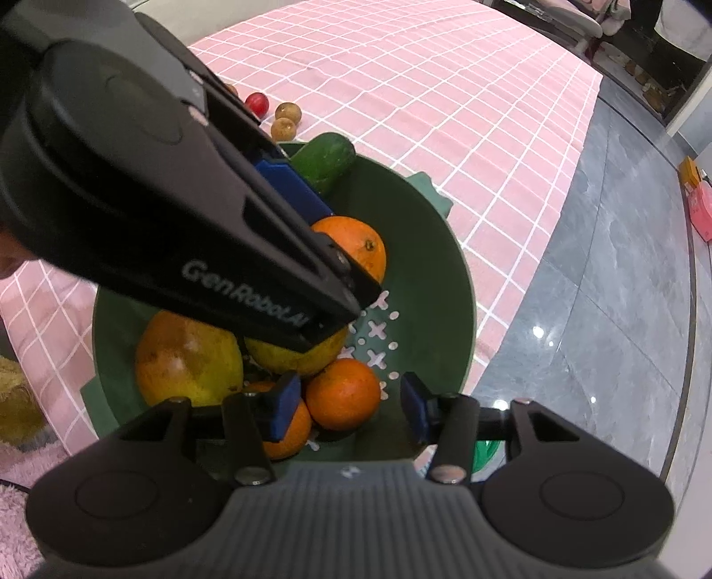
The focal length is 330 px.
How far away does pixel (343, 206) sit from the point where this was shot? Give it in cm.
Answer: Roughly 21.0 centimeters.
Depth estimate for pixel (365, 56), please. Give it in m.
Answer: Roughly 0.374 meters.
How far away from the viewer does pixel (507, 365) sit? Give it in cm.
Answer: Roughly 66.5 centimeters.
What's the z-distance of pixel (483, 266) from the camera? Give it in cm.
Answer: Roughly 26.0 centimeters.
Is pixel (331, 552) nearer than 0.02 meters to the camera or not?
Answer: No.
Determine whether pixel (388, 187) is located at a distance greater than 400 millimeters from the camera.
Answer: No.
